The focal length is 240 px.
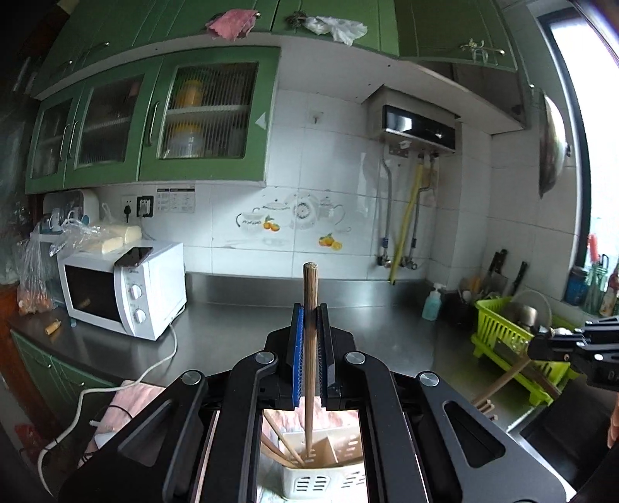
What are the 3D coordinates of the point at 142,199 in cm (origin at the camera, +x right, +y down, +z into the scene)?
(-70.4, -21.2, 79.2)

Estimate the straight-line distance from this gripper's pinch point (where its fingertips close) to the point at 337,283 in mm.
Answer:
880

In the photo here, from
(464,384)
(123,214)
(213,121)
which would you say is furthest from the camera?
(123,214)

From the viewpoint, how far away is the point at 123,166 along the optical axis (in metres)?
0.488

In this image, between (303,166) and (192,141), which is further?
(303,166)

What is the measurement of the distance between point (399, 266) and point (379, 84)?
30.34 inches

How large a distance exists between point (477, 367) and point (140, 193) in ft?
4.601

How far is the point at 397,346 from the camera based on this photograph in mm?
716

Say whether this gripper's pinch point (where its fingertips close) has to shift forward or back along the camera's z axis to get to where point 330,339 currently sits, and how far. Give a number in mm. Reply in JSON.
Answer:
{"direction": "back", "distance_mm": 41}

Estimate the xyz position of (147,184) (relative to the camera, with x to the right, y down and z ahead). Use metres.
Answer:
(-0.676, -0.270, 0.786)

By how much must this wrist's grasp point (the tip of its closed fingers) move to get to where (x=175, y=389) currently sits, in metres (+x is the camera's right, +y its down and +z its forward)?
(-0.044, 0.010, -0.073)

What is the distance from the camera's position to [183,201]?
0.834m

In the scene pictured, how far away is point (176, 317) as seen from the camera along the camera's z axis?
2.429 ft

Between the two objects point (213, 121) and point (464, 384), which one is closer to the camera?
point (464, 384)

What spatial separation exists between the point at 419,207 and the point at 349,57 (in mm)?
704

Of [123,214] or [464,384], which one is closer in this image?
[464,384]

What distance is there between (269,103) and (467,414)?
66.2cm

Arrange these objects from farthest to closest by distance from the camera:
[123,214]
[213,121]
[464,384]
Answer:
[123,214]
[213,121]
[464,384]

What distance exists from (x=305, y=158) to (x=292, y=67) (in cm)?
36.4

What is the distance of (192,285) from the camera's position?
0.894 m

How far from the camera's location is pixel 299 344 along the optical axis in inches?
3.48

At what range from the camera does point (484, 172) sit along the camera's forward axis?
853 mm

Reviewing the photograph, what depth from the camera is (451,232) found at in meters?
0.921

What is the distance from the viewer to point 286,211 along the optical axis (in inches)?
36.15

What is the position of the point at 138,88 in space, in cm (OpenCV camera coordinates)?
(-52.4, -48.8, 44.5)

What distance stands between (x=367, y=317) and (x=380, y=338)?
0.571ft

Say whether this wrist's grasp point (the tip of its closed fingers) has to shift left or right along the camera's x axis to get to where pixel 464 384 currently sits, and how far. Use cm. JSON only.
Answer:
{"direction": "right", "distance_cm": 43.1}
